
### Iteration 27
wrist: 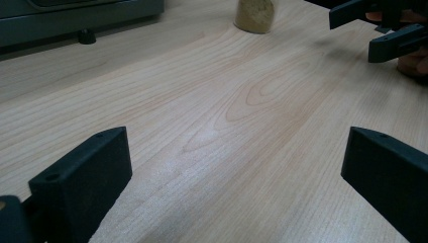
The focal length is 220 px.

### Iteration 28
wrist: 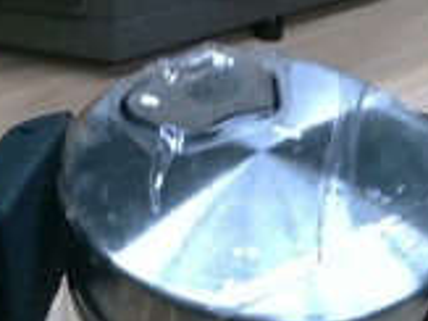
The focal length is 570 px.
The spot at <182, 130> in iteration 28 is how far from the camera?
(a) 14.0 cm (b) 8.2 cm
b
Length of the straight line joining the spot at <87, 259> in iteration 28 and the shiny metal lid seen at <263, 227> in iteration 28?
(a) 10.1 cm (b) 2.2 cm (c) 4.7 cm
b
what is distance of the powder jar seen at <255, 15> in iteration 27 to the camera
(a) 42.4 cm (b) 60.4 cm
a
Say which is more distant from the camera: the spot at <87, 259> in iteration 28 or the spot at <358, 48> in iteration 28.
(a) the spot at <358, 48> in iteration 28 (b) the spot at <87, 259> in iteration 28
a
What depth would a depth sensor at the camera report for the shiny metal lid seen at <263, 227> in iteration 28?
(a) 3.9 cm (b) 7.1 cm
b
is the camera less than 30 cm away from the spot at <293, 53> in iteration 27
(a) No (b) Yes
a
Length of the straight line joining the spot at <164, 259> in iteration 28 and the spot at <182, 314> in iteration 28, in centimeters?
0.7 cm.
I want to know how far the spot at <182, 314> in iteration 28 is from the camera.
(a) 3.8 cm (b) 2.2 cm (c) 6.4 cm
c
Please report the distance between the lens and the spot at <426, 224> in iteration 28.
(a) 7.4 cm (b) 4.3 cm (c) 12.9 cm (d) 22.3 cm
a
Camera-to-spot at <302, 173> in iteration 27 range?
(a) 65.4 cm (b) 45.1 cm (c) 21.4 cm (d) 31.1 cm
c
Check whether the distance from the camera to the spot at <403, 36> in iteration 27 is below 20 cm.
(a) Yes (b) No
b
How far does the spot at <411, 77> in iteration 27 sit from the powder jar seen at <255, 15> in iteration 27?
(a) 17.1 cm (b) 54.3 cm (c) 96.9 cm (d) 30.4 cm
d
